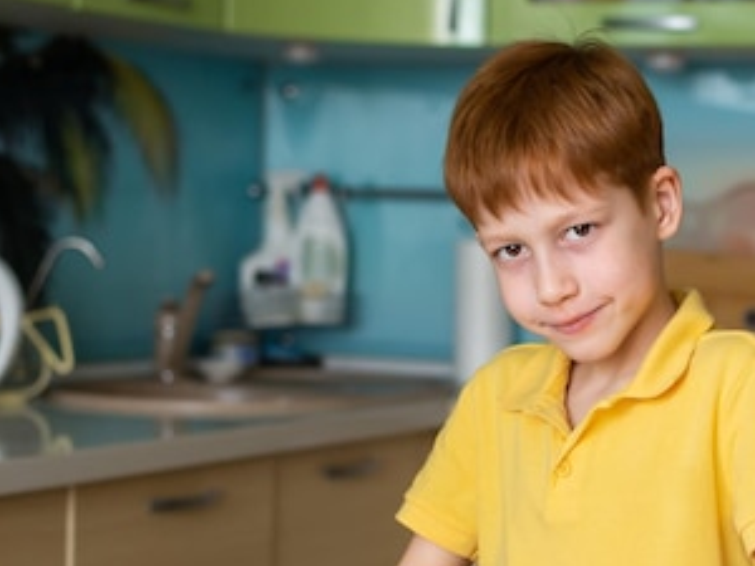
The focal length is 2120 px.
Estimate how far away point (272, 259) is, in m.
3.70
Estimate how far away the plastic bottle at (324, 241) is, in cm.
372.3
